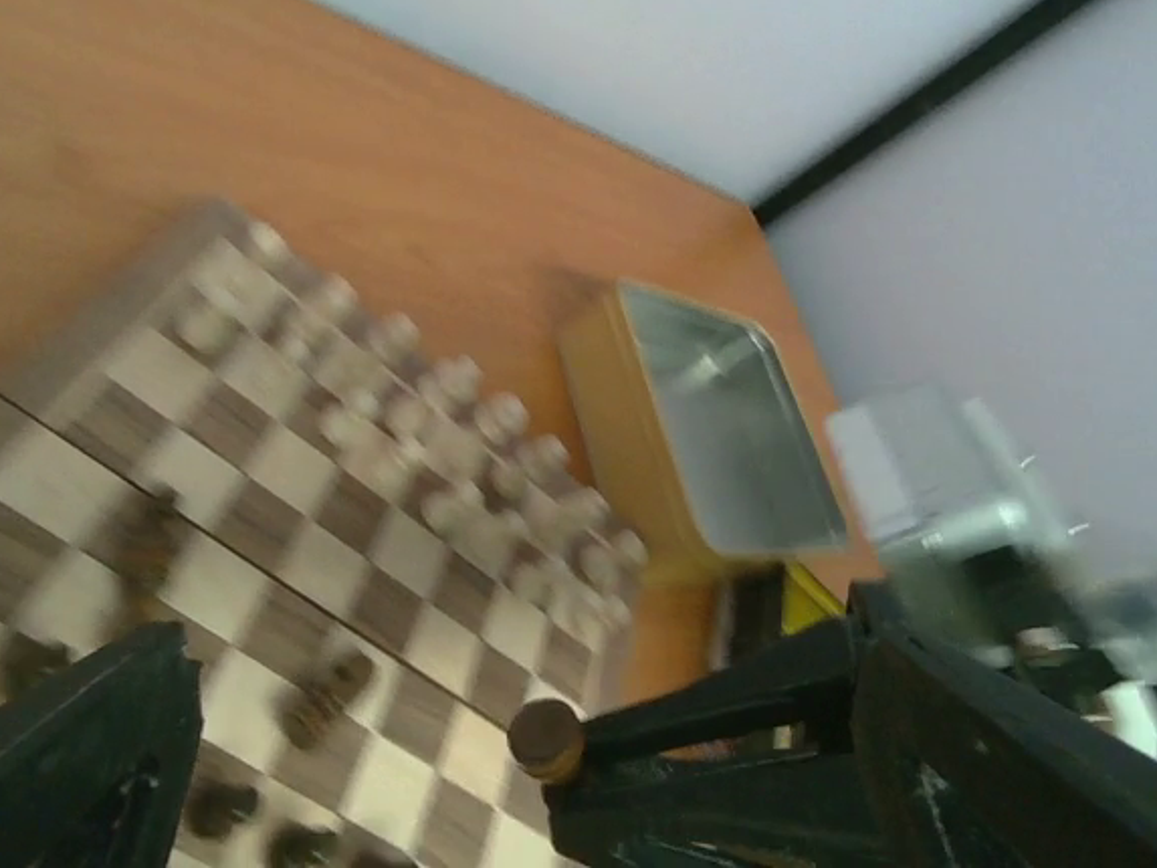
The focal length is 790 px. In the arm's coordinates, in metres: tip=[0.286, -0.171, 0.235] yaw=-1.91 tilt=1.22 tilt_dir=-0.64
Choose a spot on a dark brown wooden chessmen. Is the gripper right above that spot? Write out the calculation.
Dark brown wooden chessmen: pixel (332, 691)
Where the gripper would land: (67, 861)
Offset right in the picture ≈ 0.069 m
Offset up in the picture ≈ 0.059 m
Picture right, in the arm's axes = (cos(yaw), sin(yaw)) = (cos(-1.91), sin(-1.91)) = (-0.333, -0.943)
Picture up, in the arm's axes = (-sin(yaw), cos(yaw)) = (0.943, -0.333)
Move = offset right × picture right + offset up × picture up = 0.069 × (-0.333, -0.943) + 0.059 × (0.943, -0.333) = (0.033, -0.085) m
New position = tip + move = (0.286, -0.171) + (0.033, -0.085) = (0.319, -0.256) m
Distance to move = √(0.033² + (-0.085)²) = 0.091 m
Lined up (within 0.02 m)? 0.091 ≥ 0.02, so no
